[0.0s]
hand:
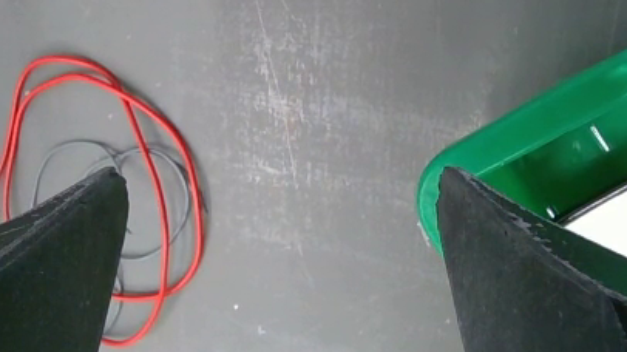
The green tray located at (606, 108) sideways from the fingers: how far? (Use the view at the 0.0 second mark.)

Right 83 mm.

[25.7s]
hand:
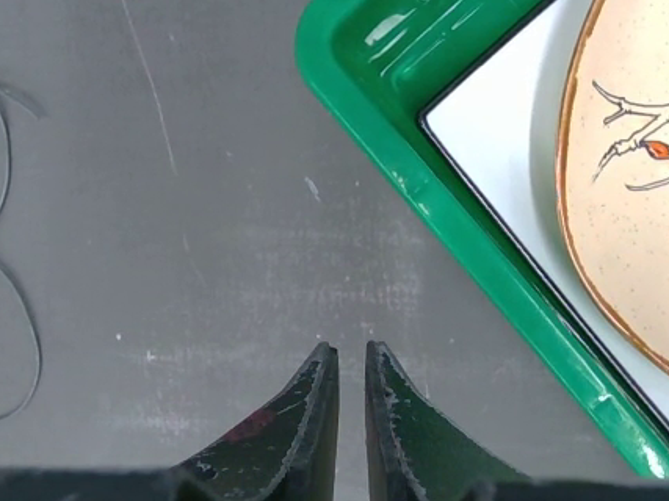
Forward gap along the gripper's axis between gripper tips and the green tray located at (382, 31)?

Around 117 mm.

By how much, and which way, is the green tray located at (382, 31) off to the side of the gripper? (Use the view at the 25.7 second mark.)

Right 10 mm.

